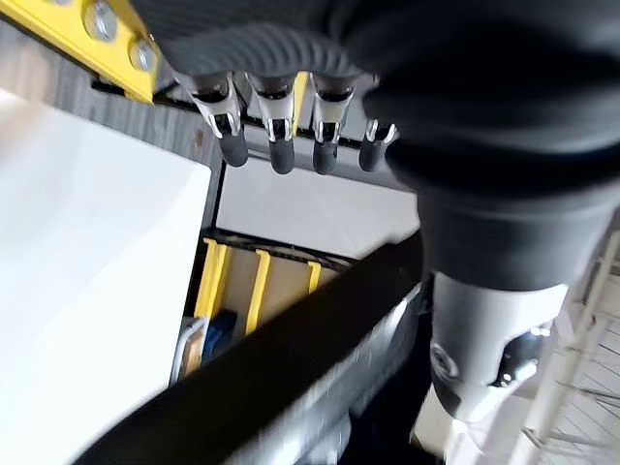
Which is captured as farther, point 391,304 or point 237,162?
point 237,162

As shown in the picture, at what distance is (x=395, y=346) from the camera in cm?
10.6

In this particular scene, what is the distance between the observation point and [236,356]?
8.3 centimetres

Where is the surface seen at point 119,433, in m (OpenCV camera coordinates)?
(-0.046, 0.045, 0.067)

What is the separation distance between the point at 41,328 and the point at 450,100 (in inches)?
10.21

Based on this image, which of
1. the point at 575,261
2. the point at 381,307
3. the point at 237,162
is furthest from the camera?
the point at 237,162

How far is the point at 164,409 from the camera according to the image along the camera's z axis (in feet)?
0.233

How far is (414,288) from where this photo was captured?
10.6 cm

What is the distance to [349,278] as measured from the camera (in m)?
0.110

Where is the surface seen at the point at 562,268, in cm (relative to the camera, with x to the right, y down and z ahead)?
(4.9, 0.6, 5.9)

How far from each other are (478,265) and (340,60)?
0.057 m

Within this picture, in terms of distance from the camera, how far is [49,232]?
178 millimetres

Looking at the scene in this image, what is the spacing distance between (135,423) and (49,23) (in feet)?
2.920

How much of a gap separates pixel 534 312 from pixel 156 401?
94 millimetres

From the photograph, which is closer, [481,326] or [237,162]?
[481,326]

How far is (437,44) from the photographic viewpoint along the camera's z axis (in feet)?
0.155

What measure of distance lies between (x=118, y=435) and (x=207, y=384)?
2.1cm

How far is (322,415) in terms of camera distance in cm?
8.2

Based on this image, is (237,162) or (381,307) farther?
(237,162)

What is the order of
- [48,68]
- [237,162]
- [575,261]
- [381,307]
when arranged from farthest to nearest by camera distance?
1. [48,68]
2. [237,162]
3. [381,307]
4. [575,261]

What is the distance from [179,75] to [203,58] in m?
0.021

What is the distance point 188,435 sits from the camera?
66mm

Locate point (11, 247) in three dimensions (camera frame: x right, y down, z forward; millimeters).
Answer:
(-168, 4, 157)
